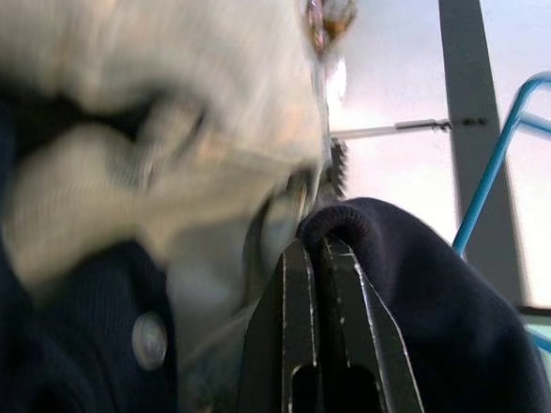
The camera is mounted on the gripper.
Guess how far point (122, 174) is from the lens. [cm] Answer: ~10.2 cm
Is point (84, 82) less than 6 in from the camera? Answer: yes
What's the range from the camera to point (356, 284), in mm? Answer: ~75 mm
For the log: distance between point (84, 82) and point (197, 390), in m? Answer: ~0.075 m
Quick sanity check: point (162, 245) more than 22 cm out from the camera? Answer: no
